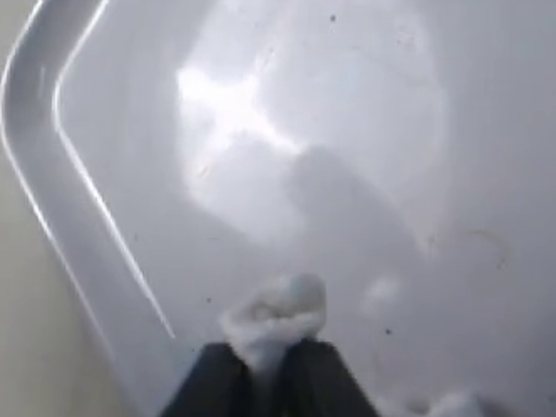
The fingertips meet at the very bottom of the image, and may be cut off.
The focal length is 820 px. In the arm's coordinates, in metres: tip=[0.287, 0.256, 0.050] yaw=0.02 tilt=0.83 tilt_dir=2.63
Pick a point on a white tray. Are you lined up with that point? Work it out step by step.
White tray: at (543, 67)
Going straight down, the gripper lands at: (470, 353)
Error right in the picture ≈ 0.013 m
Error up in the picture ≈ 0.056 m
Picture right, in the arm's axes = (cos(yaw), sin(yaw)) = (cos(0.02), sin(0.02)) = (1.000, 0.020)
Picture up, in the arm's axes = (-sin(yaw), cos(yaw)) = (-0.020, 1.000)
Move = error right · picture right + error up · picture up = 0.013 · (1.000, 0.020) + 0.056 · (-0.020, 1.000) = (0.012, 0.056) m
Target = tip + move = (0.287, 0.256) + (0.012, 0.056) = (0.299, 0.312) m
Distance to move = √(0.012² + 0.056²) = 0.057 m
Lined up (within 0.02 m)? 0.057 ≥ 0.02, so no
